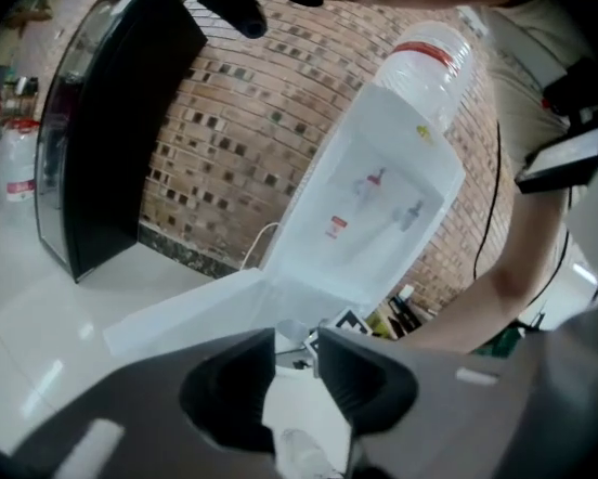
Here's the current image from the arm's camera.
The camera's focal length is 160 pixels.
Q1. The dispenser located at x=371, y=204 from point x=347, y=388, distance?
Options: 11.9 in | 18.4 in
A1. 11.9 in

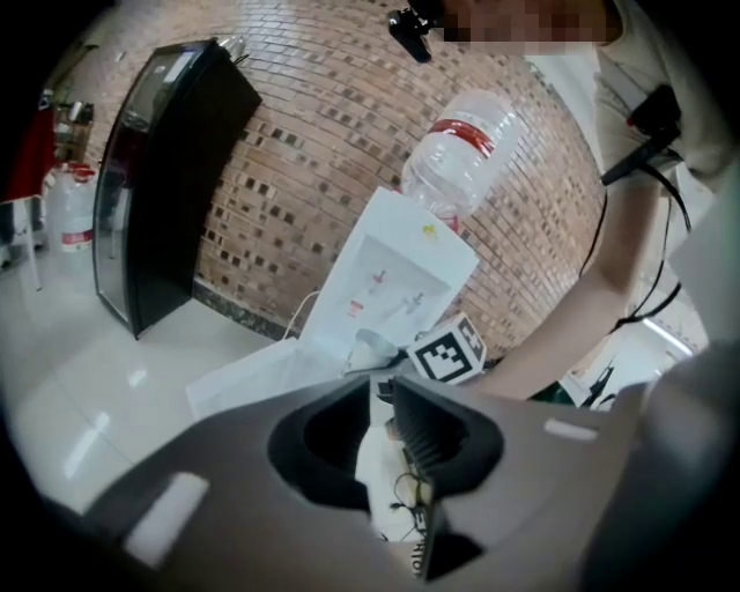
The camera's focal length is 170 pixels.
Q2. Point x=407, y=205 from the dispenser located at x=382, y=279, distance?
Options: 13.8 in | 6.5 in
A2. 6.5 in

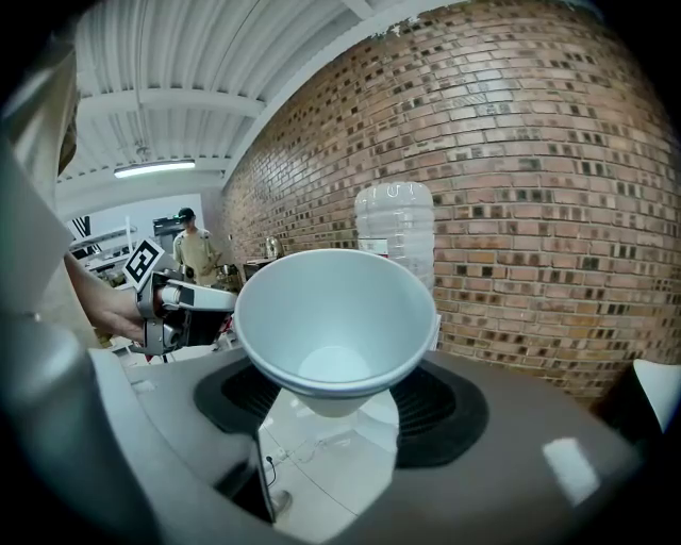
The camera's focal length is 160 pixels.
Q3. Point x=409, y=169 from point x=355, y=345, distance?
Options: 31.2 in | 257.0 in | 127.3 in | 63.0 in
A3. 31.2 in

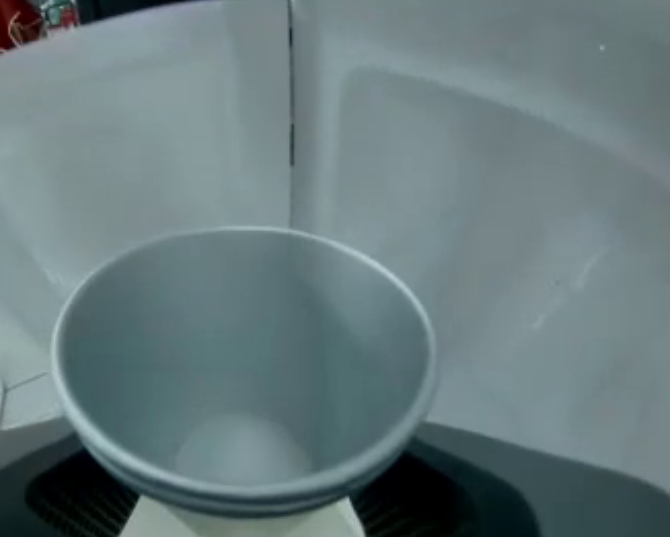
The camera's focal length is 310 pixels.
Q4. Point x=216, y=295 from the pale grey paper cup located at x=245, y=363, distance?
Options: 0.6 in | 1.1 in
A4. 1.1 in

